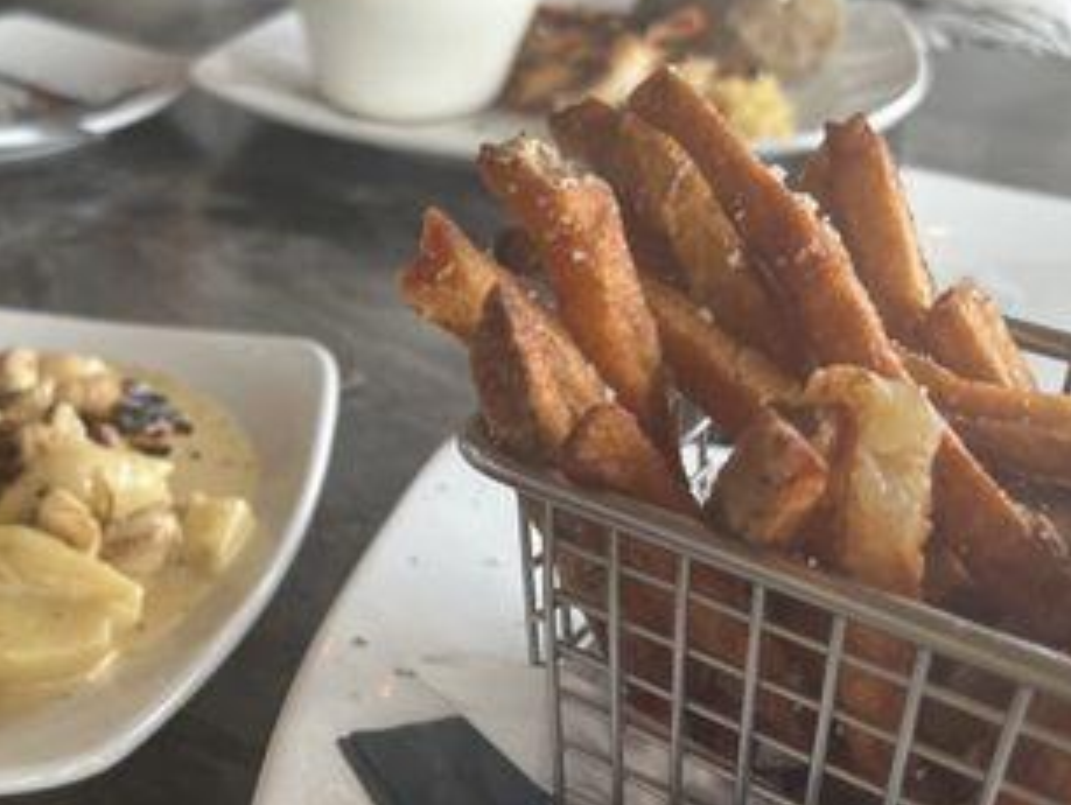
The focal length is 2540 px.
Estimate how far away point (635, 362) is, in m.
0.422
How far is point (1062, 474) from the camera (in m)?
0.417
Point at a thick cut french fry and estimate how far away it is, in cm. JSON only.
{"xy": [862, 344], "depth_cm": 41.6}
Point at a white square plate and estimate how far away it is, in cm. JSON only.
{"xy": [824, 96], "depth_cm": 82.2}
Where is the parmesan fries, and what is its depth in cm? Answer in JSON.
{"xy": [845, 460], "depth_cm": 39.1}
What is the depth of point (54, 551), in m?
0.527
